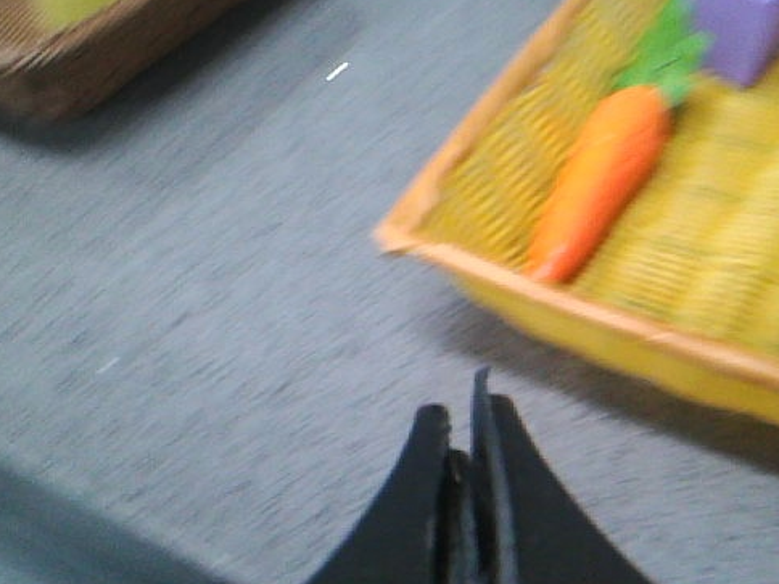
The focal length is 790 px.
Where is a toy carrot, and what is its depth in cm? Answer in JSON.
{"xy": [620, 143], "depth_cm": 38.7}
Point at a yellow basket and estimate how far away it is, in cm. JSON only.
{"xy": [688, 298], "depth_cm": 35.8}
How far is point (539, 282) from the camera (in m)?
0.284
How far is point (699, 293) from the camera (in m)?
0.360
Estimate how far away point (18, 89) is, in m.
0.433
